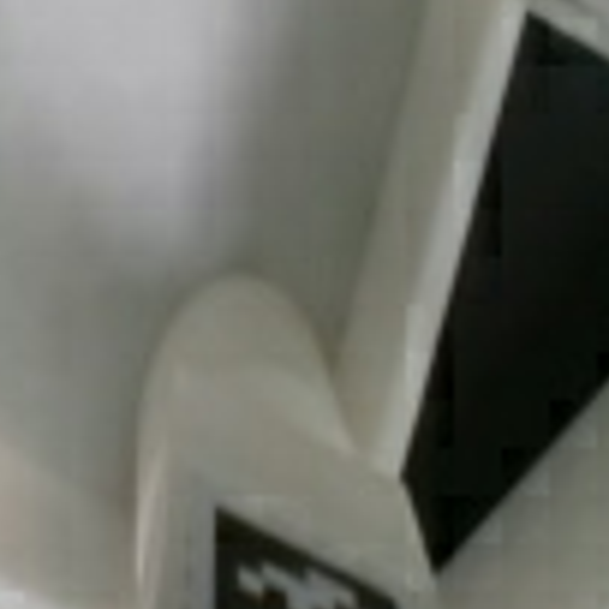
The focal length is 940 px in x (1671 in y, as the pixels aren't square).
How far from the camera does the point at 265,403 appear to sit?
12.4 cm

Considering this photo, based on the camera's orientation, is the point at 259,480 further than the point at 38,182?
No

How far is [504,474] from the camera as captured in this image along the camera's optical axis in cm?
16.4

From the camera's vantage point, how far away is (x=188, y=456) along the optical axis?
103 millimetres

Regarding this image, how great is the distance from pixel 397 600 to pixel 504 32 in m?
0.048

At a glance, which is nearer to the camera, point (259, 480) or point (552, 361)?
point (259, 480)

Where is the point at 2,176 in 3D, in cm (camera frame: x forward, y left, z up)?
(14.1, 4.6, 1.1)

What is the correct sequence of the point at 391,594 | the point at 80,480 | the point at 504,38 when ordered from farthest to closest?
1. the point at 80,480
2. the point at 504,38
3. the point at 391,594

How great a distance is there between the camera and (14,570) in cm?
12.9

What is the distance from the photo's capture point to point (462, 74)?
0.130 meters

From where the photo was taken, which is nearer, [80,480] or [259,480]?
[259,480]

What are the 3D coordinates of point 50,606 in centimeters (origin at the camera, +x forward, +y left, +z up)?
(12.8, 3.5, -2.4)

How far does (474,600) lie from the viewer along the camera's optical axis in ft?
0.487

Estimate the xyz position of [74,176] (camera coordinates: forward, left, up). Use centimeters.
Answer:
(14.3, 3.5, 1.1)

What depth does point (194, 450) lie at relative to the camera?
104 millimetres

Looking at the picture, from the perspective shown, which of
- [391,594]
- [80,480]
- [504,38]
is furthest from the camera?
[80,480]

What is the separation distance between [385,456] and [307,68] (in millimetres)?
36

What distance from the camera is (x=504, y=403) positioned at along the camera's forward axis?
0.162m

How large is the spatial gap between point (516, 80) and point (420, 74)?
1.8 cm

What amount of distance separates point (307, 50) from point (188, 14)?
0.061 ft

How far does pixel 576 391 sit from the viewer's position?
164 millimetres

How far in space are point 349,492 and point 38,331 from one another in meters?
0.058
